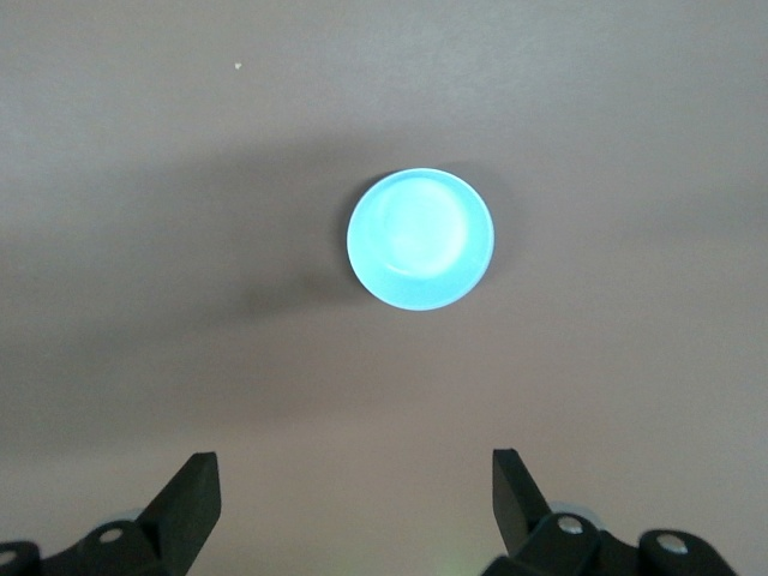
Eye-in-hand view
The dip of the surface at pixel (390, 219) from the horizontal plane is 3°.
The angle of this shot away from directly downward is 21°.
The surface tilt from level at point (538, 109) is 0°.
